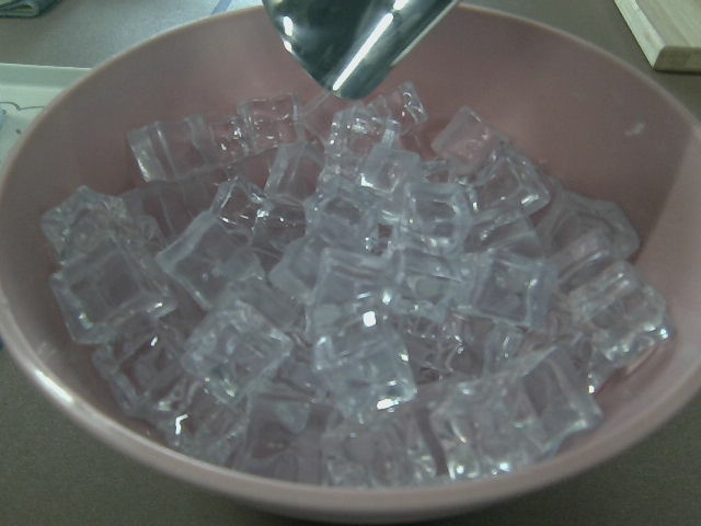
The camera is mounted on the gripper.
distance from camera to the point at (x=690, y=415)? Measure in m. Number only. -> 0.194
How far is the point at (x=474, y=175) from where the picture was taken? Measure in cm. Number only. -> 19.6
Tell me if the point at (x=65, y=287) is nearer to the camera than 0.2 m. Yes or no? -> Yes
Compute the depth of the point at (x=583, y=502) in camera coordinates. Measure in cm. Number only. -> 17.3
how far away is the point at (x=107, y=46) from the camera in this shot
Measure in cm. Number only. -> 39.4
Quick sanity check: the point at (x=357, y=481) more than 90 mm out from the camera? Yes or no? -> Yes
